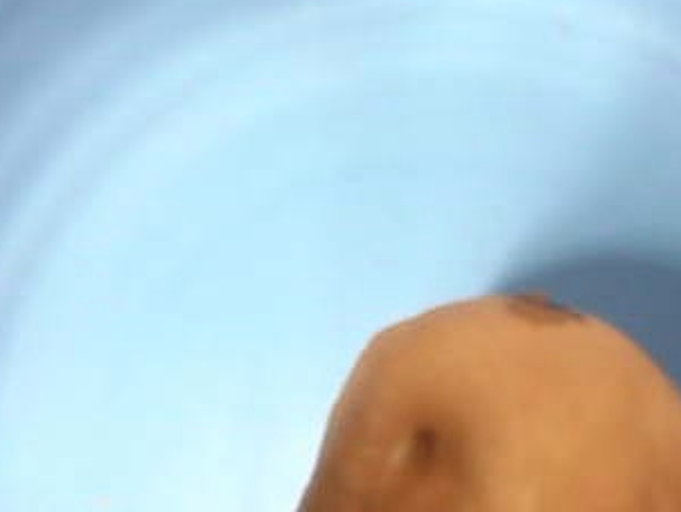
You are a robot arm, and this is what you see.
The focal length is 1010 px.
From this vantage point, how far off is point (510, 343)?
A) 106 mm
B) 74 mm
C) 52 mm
A)

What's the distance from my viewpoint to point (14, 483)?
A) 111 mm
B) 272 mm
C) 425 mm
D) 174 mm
D)

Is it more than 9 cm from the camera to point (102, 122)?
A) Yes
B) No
A)

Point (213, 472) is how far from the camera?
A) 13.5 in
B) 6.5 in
B)

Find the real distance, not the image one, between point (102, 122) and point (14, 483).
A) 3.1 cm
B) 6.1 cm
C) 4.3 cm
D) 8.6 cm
B)

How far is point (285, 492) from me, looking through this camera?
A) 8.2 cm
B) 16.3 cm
B)

